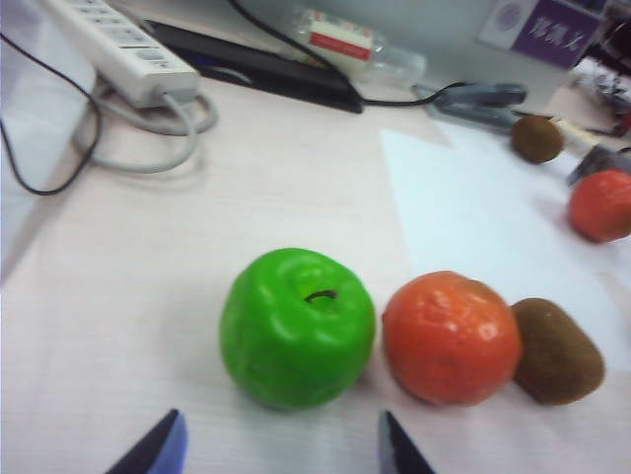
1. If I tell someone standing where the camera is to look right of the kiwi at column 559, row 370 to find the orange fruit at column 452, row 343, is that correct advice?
no
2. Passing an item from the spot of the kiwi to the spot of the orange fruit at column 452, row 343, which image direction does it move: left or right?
left
